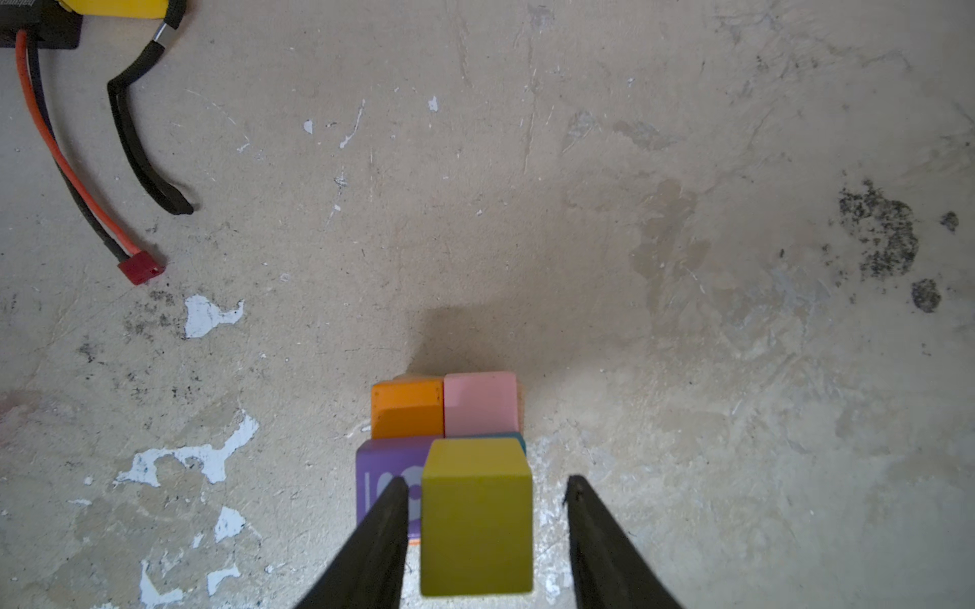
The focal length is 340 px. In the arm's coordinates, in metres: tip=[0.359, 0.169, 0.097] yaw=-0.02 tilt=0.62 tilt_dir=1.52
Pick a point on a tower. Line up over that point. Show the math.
Tower: at (475, 501)
Spot straight below the gripper: (482, 498)
Error right in the image: about -0.002 m
Error up in the image: about 0.003 m
Image right, in the arm's axes = (cos(yaw), sin(yaw)) = (cos(-0.02), sin(-0.02)) = (1.000, -0.020)
Image up, in the arm's axes = (-sin(yaw), cos(yaw)) = (0.020, 1.000)
Move = error right * image right + error up * image up = -0.002 * (1.000, -0.020) + 0.003 * (0.020, 1.000) = (-0.002, 0.003) m
New position = tip + move = (0.359, 0.169) + (-0.002, 0.003) = (0.357, 0.172) m
Length of the move = sqrt((-0.002)^2 + 0.003^2) = 0.004 m
Lined up before the move (within 0.02 m)? 0.004 < 0.02, so yes
